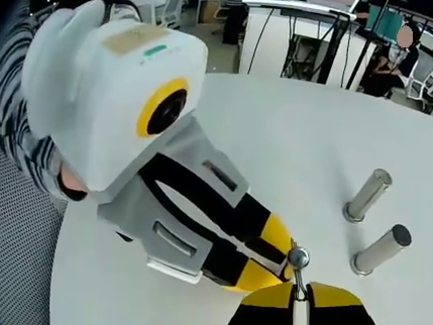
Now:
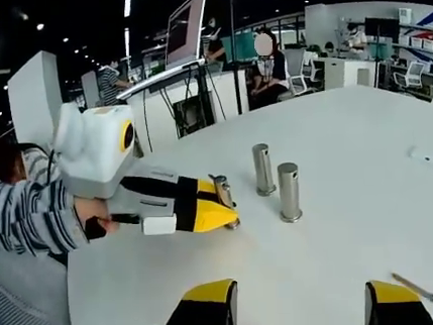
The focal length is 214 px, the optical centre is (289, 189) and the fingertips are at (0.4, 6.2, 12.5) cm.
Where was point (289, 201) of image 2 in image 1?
[374, 257]
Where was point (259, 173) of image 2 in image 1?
[362, 196]
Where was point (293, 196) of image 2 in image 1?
[382, 258]
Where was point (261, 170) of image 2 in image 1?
[366, 196]
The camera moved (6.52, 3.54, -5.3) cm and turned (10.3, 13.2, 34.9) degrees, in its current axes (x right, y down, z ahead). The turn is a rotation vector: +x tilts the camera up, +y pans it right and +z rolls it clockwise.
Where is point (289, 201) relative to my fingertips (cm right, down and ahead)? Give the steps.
Same point in image 1: (374, 257)
Lens distortion: too large to triangulate
Estimated depth: about 22.1 cm
Right of the camera = (x - centre x) * depth / focal length = (289 - 289) * 22.1 / 214 = 0.0 cm
Down from the camera = (y - centre y) * depth / focal length = (201 - 189) * 22.1 / 214 = 1.2 cm
Offset = (right, down, depth) - fingertips = (0.0, 1.2, 22.1) - (0.4, 6.2, 12.5) = (-0.4, -5.0, 9.6) cm
Between the fingers? no
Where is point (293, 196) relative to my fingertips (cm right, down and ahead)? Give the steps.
Same point in image 1: (382, 258)
Lens distortion: too large to triangulate
Estimated depth: about 21.7 cm
Right of the camera = (x - centre x) * depth / focal length = (293 - 289) * 21.7 / 214 = 0.4 cm
Down from the camera = (y - centre y) * depth / focal length = (196 - 189) * 21.7 / 214 = 0.7 cm
Offset = (right, down, depth) - fingertips = (0.4, 0.7, 21.7) - (0.4, 6.2, 12.5) = (0.0, -5.5, 9.2) cm
Between the fingers? no
